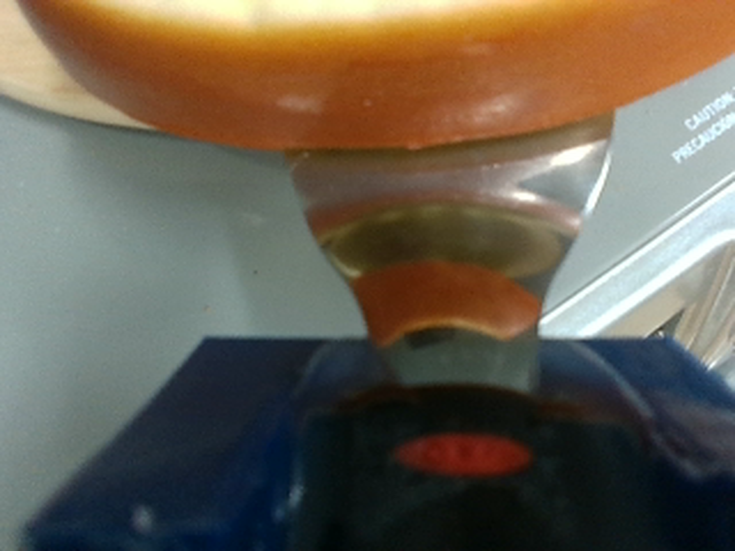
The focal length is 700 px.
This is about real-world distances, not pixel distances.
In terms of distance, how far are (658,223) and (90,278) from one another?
11.6cm

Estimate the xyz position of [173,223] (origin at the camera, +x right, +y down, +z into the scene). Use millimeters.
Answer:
(-43, -11, 147)

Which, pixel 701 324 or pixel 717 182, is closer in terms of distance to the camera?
pixel 717 182

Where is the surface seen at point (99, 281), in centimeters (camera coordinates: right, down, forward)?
(-5.7, 0.1, 14.4)

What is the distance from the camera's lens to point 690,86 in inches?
5.83

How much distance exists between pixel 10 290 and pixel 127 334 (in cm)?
2.6

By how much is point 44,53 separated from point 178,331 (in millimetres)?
61

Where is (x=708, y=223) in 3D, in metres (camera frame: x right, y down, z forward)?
(0.067, -0.010, 0.145)

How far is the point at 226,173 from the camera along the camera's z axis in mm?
149

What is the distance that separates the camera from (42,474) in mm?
132

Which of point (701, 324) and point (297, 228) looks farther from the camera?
point (701, 324)

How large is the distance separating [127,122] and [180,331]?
1.73 inches

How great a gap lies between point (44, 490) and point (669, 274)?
0.13 metres

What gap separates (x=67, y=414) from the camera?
13.6 centimetres

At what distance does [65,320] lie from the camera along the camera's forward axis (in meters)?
0.14

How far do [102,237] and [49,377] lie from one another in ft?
0.10

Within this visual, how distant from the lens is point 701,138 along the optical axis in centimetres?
14.5

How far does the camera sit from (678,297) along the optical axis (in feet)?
0.52

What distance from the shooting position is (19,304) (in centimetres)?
14.3

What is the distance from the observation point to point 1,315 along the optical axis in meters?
0.14
